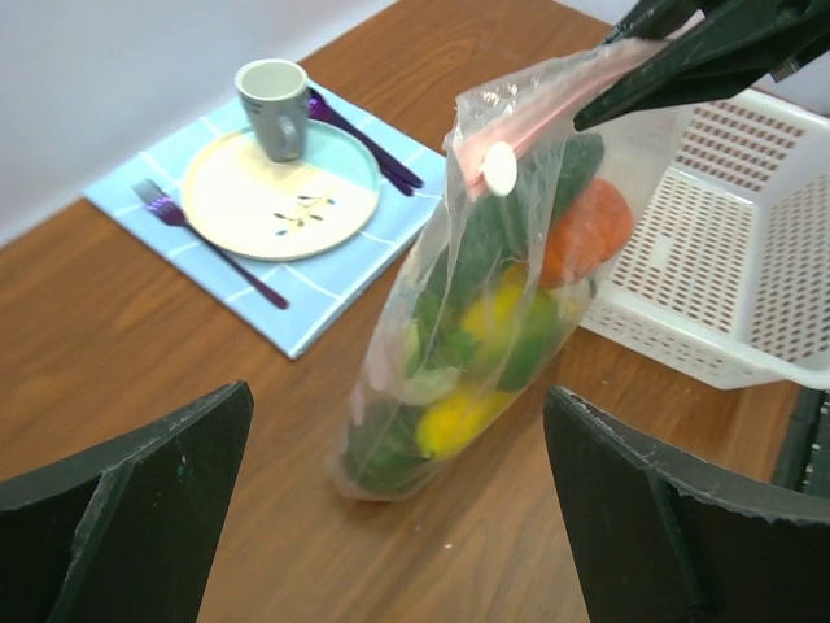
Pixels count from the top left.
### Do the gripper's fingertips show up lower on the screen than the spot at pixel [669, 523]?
Nope

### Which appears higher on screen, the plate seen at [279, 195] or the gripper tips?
The plate seen at [279, 195]

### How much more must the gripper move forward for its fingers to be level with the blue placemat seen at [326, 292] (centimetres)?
26.0 centimetres

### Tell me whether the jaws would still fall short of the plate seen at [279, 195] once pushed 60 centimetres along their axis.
Nope

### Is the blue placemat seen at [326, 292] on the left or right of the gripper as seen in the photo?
Left

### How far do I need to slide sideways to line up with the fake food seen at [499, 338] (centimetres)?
4.8 centimetres to the right

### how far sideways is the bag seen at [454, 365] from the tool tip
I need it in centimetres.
2.5 centimetres to the right

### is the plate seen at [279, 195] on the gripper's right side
Nope

